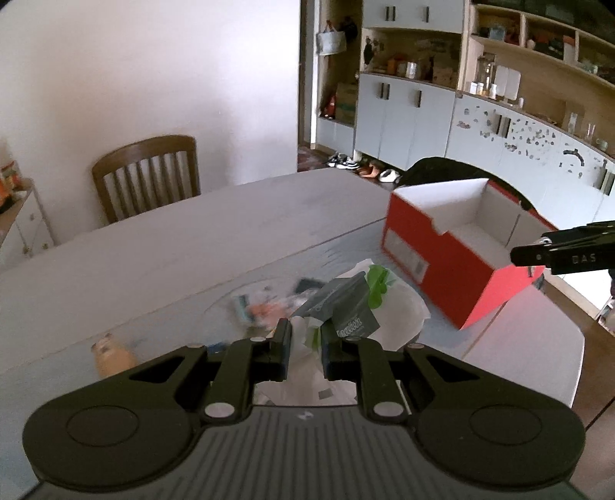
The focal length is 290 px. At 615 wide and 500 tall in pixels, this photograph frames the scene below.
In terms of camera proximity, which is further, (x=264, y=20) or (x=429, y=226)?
(x=264, y=20)

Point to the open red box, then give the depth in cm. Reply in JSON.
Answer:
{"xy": [453, 246], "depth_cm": 32.6}

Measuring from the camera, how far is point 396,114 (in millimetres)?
2150

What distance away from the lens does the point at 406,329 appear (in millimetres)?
158

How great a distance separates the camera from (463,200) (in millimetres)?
508

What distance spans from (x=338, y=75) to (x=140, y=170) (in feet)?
8.170

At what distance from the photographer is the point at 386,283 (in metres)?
0.163

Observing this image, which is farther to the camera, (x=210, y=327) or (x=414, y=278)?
(x=414, y=278)

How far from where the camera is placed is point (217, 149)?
120.8 centimetres

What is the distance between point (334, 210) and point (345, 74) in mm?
2715

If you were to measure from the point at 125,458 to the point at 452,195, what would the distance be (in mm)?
566

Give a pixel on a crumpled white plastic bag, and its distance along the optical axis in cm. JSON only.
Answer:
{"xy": [399, 308], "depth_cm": 16.1}

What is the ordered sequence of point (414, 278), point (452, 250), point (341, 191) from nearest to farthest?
point (452, 250) < point (414, 278) < point (341, 191)

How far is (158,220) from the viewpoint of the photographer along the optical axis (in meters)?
0.538

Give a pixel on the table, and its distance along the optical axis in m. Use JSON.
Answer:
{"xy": [153, 239], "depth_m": 0.487}

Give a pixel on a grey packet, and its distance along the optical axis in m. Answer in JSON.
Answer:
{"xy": [342, 304], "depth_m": 0.150}

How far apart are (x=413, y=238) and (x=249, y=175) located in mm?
1149

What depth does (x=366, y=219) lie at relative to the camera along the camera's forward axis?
1.833 ft

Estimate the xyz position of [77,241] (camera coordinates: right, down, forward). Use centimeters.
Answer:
(-49.4, -3.3, 47.7)

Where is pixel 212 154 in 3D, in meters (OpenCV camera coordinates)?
(-0.423, -0.465, 1.210)

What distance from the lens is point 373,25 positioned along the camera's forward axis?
1.890 meters
